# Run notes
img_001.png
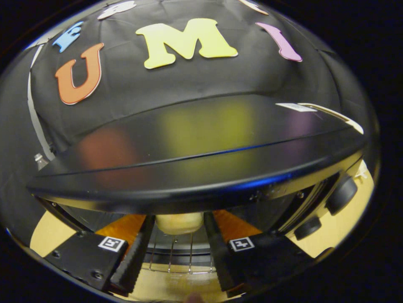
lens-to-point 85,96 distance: 327 millimetres
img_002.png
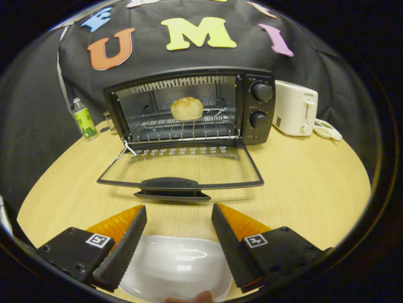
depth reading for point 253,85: 199 millimetres
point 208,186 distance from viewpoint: 159 millimetres
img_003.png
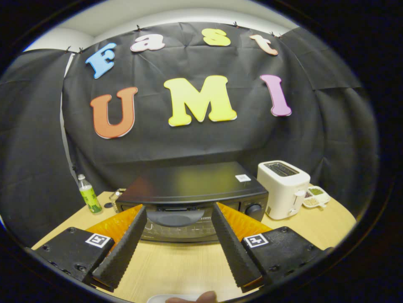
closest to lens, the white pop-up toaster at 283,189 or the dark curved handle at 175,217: The dark curved handle
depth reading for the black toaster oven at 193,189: 282 millimetres
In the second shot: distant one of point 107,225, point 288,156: Point 288,156
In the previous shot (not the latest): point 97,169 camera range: 255 millimetres
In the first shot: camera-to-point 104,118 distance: 378 millimetres
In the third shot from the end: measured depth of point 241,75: 383 millimetres
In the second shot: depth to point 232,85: 237 millimetres
